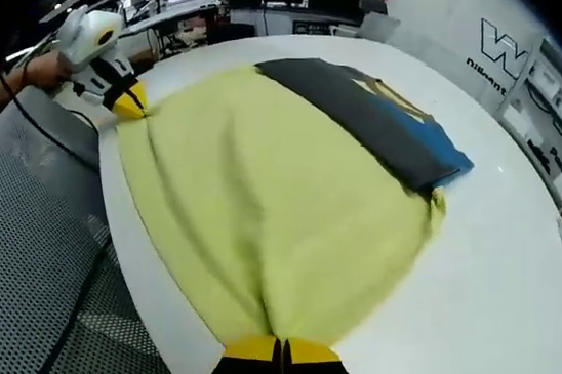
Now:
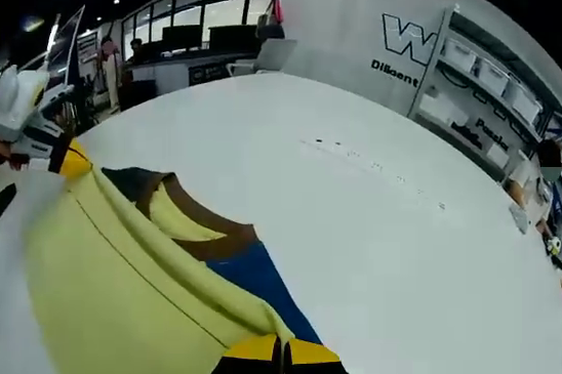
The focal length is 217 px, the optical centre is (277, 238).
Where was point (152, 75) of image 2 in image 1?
[251, 20]
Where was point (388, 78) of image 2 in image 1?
[481, 78]
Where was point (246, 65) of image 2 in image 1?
[349, 30]
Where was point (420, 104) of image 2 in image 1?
[505, 112]
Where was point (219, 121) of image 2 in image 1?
[366, 65]
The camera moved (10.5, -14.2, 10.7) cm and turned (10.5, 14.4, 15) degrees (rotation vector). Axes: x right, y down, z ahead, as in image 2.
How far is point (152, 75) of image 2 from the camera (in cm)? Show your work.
Match in image 1: (251, 20)
Lens distortion: too large to triangulate
Estimated depth: about 147.1 cm
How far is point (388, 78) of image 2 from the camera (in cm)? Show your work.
Match in image 1: (481, 78)
Lens distortion: too large to triangulate
Estimated depth: about 64.4 cm
